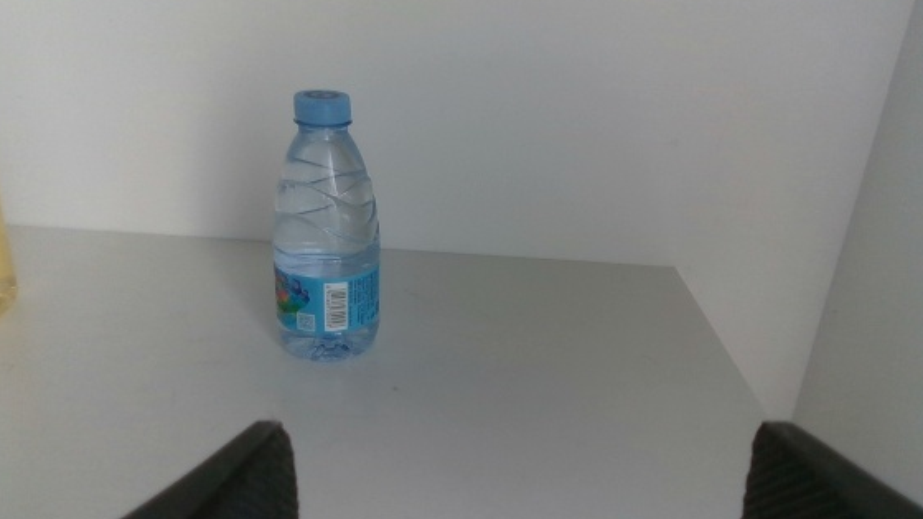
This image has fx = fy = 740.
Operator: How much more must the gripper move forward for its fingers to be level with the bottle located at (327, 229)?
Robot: Around 34.1 cm
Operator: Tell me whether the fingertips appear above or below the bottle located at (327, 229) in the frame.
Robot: Below
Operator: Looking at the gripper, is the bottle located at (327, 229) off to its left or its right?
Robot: Left
